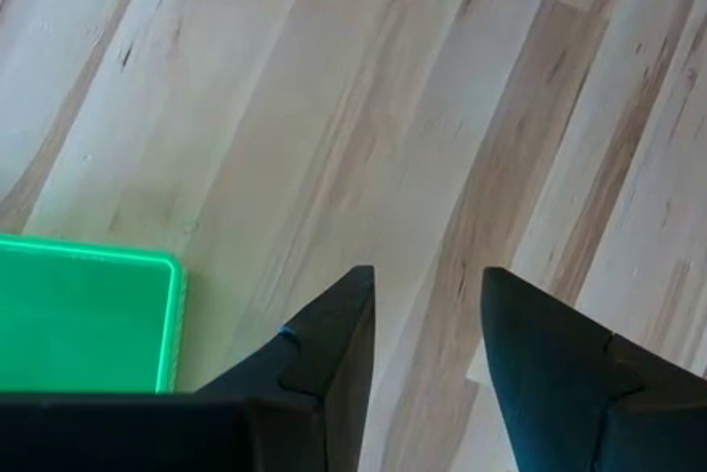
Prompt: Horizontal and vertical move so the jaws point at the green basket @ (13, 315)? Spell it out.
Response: left twenty-two centimetres, then down ten centimetres

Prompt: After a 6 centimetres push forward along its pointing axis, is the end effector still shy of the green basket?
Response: yes

